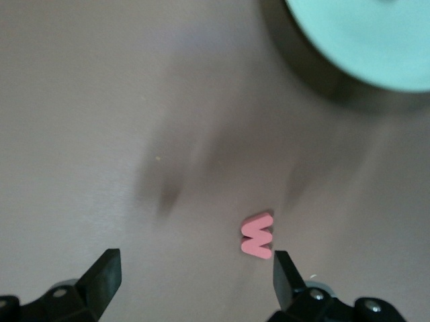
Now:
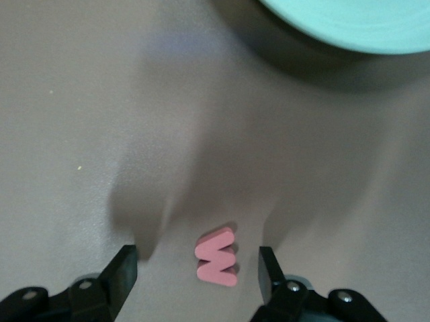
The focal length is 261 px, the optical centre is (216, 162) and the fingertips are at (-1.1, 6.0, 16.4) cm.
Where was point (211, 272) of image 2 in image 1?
[252, 247]
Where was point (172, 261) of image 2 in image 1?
[222, 236]
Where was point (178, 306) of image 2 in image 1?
[222, 272]
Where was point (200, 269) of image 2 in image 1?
[244, 244]
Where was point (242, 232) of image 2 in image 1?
[278, 217]
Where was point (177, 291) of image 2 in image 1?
[223, 260]
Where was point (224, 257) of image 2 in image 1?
[263, 236]
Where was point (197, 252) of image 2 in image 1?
[243, 230]
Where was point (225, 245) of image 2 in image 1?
[265, 226]
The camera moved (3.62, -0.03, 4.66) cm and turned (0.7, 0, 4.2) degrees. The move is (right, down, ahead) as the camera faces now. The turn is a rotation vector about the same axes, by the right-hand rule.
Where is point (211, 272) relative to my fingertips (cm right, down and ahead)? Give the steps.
In image 1: (252, 247)
Lens distortion: small
Without the rotation = (252, 247) rotated by (-0.7, 0, -4.2) degrees = (258, 248)
Disparity in x = 258 − 211 = 47 px
Pixels from centre = 258 − 216 = 42 px
Depth = (focal length × move right − pixels from centre × move ahead) ÷ disparity = (261 × 3.62 − 42 × 4.66) ÷ 47 = (944.82 − 195.72) ÷ 47 = 749.1 ÷ 47 = 15.9 cm
Right of the camera = (x − centre x) × depth ÷ focal length = (211 − 216) × 15.9 ÷ 261 = -0.3 cm
Down from the camera = (y − centre y) × depth ÷ focal length = (272 − 162) × 15.9 ÷ 261 = 6.7 cm
From the fingertips = (right, down, depth) − fingertips = (-0.3, 6.7, 15.9) − (-1.1, 6.0, 16.4) = (0.8, 0.7, -0.5) cm
Would the fingertips close on that exact spot? yes
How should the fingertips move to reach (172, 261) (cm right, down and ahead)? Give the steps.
In image 1: (222, 236)
Lens distortion: small
Without the rotation = (222, 236) rotated by (-0.7, 0, -4.2) degrees = (228, 239)
Disparity in x = 228 − 172 = 56 px
Pixels from centre = 228 − 216 = 12 px
Depth = (focal length × move right − pixels from centre × move ahead) ÷ disparity = (261 × 3.62 − 12 × 4.66) ÷ 56 = (944.82 − 55.92) ÷ 56 = 888.9 ÷ 56 = 15.9 cm
Right of the camera = (x − centre x) × depth ÷ focal length = (172 − 216) × 15.9 ÷ 261 = -2.7 cm
Down from the camera = (y − centre y) × depth ÷ focal length = (261 − 162) × 15.9 ÷ 261 = 6.0 cm
From the fingertips = (right, down, depth) − fingertips = (-2.7, 6.0, 15.9) − (-1.1, 6.0, 16.4) = (-1.6, 0.0, -0.5) cm
Would the fingertips close on that exact spot? yes
